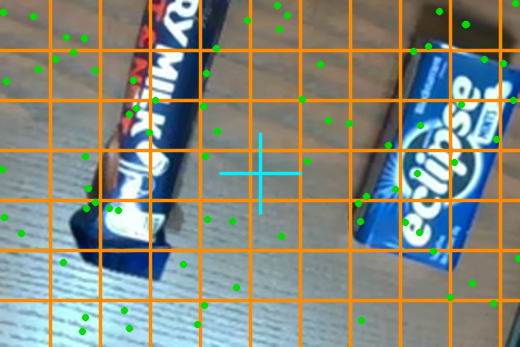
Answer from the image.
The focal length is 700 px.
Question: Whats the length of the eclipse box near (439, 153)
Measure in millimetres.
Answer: around 76 mm

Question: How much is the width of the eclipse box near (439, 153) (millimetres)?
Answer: around 41 mm

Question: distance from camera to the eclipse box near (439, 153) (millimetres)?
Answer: around 244 mm

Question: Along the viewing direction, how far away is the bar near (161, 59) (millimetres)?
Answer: around 229 mm

